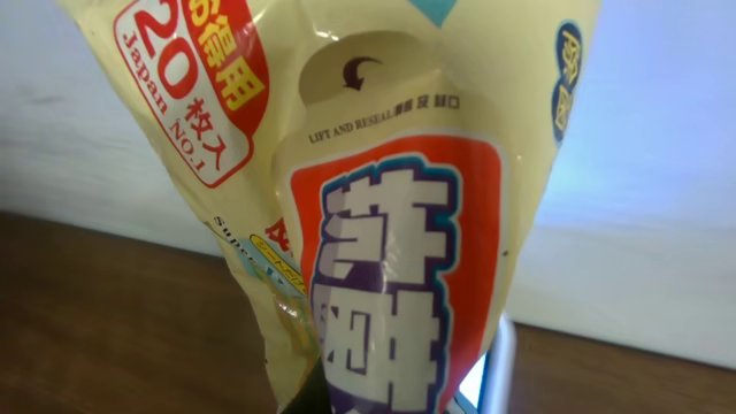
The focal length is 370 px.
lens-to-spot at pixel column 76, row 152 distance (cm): 31
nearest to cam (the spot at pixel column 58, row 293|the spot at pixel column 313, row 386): spot at pixel column 313, row 386
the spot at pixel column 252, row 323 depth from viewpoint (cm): 31
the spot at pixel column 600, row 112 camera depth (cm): 15
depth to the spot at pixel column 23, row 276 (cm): 38
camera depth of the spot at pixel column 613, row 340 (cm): 26
